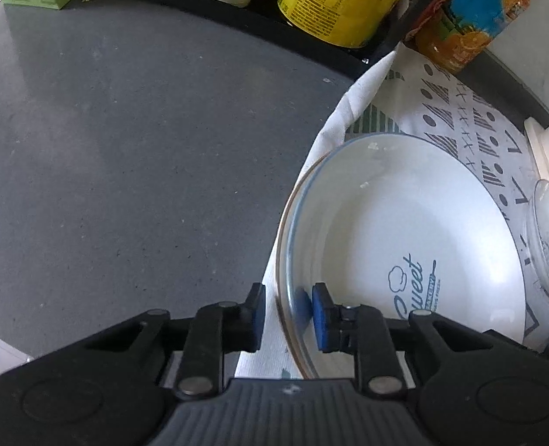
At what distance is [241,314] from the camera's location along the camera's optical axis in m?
0.103

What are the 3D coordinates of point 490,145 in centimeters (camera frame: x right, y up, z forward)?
(27.8, 9.9, 34.3)

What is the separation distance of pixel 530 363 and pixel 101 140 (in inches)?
9.51

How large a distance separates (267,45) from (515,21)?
0.402 meters

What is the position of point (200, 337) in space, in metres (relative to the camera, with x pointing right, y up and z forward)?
(-0.020, -0.030, 0.081)

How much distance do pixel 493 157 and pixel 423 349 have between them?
0.369 metres

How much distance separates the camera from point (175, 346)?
9.1 centimetres

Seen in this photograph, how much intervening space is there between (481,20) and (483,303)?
0.329 meters

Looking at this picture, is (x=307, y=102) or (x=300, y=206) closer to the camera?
(x=300, y=206)

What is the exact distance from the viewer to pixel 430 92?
1.088 ft

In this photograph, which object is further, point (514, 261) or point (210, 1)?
point (210, 1)

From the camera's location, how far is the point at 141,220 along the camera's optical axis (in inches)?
7.23

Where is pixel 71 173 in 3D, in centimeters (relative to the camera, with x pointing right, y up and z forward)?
(-13.1, 3.0, 17.7)

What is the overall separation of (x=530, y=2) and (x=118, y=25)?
54.2 cm

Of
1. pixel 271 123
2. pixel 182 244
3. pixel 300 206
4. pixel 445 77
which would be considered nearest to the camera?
pixel 300 206

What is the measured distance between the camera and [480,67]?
38.9 centimetres

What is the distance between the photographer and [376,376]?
62mm

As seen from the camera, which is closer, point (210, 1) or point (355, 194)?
point (355, 194)

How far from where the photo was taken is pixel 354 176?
19.9cm

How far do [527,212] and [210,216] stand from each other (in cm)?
37.4

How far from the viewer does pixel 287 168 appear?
0.229 metres

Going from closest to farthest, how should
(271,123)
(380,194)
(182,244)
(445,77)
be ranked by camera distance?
(182,244), (380,194), (271,123), (445,77)

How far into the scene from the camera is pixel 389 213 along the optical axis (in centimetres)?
21.1
